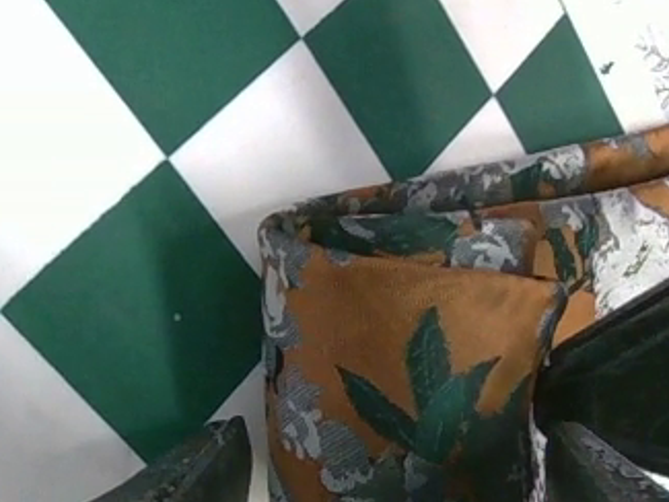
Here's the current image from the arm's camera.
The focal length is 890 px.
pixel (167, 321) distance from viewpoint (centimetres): 14.8
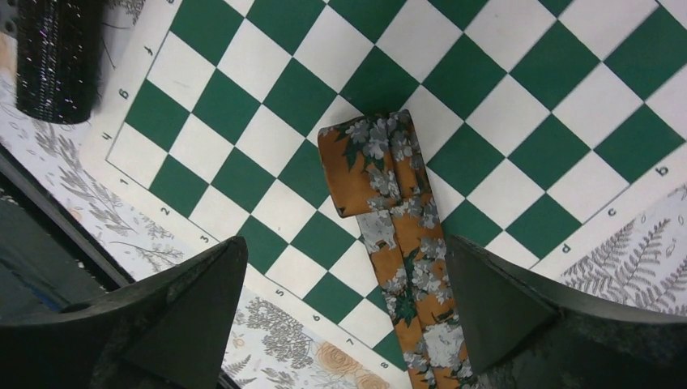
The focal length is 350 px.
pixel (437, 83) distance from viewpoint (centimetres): 21.7
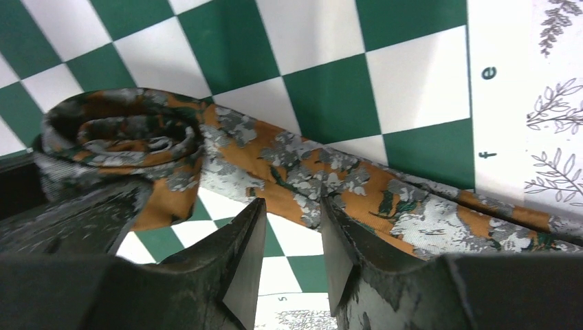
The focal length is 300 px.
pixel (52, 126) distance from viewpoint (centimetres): 10.5
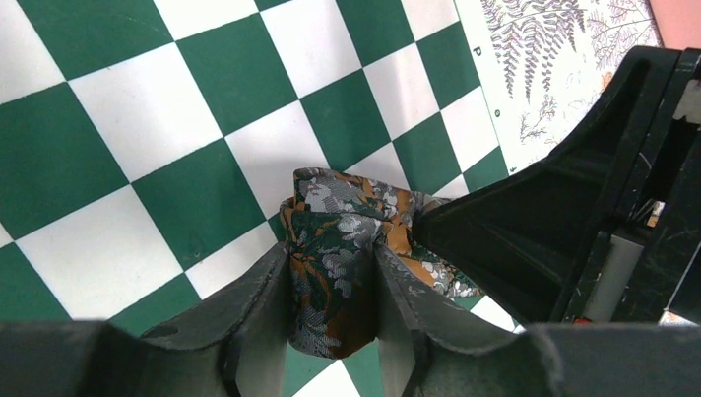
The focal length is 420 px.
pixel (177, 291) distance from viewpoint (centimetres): 15.3
